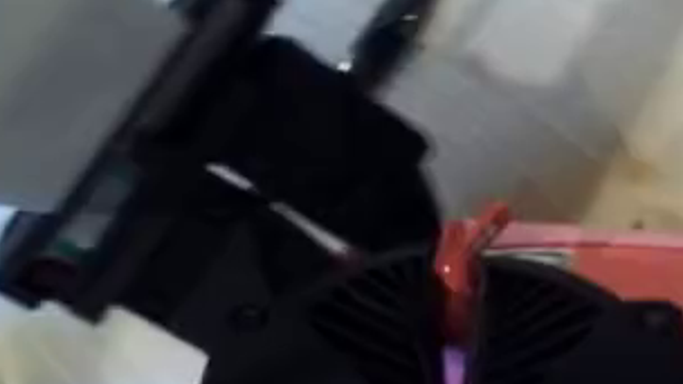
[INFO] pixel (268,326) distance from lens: 163 mm
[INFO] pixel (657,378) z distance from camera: 137 mm
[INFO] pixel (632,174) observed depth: 300 mm
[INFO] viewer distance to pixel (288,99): 230 mm
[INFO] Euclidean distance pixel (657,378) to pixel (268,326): 73 mm
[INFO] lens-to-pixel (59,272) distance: 217 mm
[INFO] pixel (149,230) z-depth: 217 mm
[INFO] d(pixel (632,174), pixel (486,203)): 59 mm
